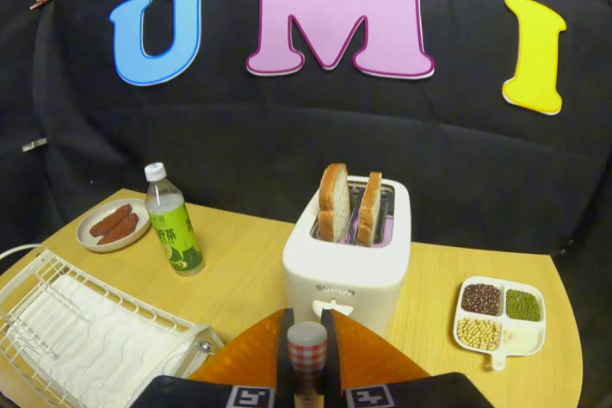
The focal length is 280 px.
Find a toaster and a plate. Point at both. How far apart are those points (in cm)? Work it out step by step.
Toaster: pixel (343, 276), depth: about 24.0 cm
Plate: pixel (102, 212), depth: about 58.8 cm
Difference in the image plane: about 57.2 cm
Depth difference = 58.8 - 24.0 = 34.8 cm
Distance = sqrt(difference in the image plane^2 + depth difference^2) = sqrt(57.2^2 + 34.8^2) = 67.0 cm
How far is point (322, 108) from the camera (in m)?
0.510
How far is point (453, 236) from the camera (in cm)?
60.3
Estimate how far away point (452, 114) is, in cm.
46.1
